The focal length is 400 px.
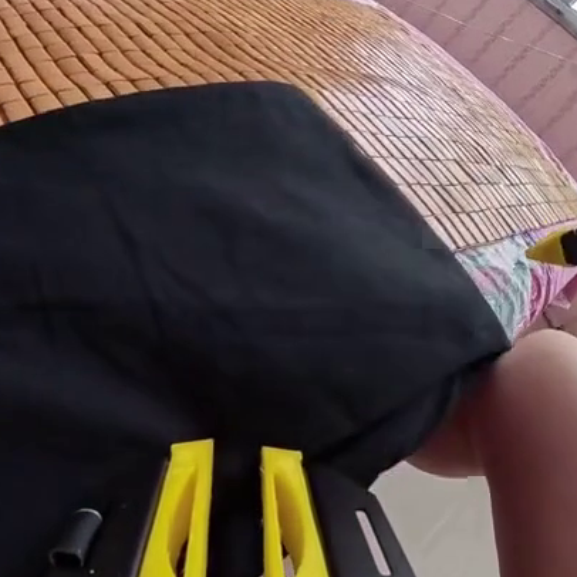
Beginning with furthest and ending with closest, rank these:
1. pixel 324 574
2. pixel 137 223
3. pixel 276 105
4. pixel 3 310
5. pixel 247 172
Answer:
pixel 276 105
pixel 247 172
pixel 137 223
pixel 3 310
pixel 324 574

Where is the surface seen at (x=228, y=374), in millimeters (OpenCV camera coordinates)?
(-29, 41, 191)

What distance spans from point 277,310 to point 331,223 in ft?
0.32

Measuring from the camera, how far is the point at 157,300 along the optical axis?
0.632 feet

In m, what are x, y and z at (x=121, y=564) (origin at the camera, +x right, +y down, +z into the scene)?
(-0.034, 0.053, 0.062)

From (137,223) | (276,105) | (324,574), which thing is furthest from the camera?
(276,105)

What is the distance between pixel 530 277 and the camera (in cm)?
44.8

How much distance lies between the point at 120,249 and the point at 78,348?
60 millimetres

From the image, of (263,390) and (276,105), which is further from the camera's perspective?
(276,105)

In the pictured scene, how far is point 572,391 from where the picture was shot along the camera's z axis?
28.2 centimetres

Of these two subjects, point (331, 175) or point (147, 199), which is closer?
point (147, 199)

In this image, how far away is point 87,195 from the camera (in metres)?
0.22

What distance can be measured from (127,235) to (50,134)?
10.2 cm

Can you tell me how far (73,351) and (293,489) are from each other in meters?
0.13

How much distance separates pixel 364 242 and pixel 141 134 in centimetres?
17.0

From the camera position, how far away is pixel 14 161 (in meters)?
0.21

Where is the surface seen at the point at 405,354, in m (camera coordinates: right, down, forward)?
(0.075, 0.039, 0.251)

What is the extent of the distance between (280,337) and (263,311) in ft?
0.06

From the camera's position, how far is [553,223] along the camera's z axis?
1.961 feet

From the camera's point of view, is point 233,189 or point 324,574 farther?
point 233,189

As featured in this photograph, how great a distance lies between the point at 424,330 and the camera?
271 millimetres

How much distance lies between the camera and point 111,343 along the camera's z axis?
177mm

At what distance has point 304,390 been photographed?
205mm
